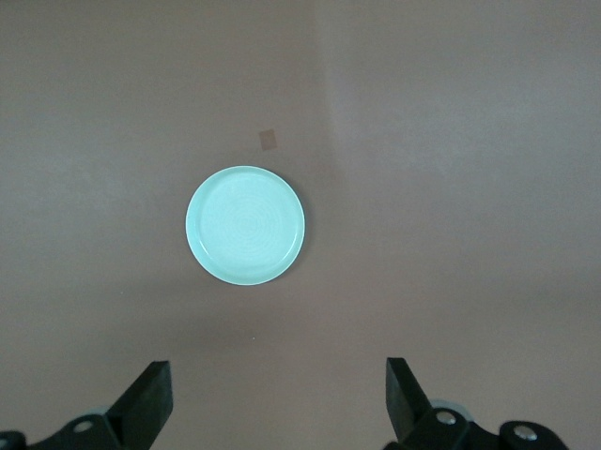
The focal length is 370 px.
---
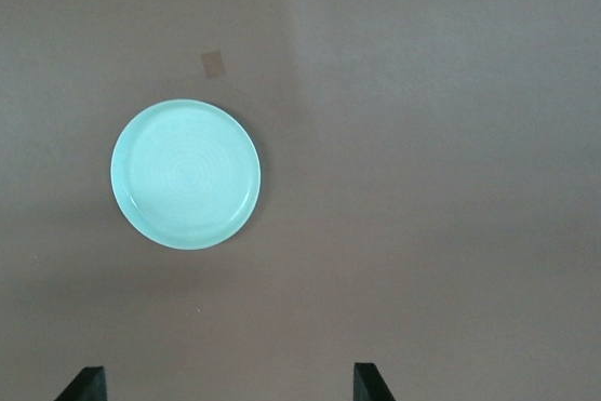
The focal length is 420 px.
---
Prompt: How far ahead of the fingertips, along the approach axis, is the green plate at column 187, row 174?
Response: 14.6 in

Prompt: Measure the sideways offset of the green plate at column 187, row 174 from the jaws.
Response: 3.1 in left

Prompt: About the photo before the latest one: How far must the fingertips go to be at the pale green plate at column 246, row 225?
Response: 16.6 in

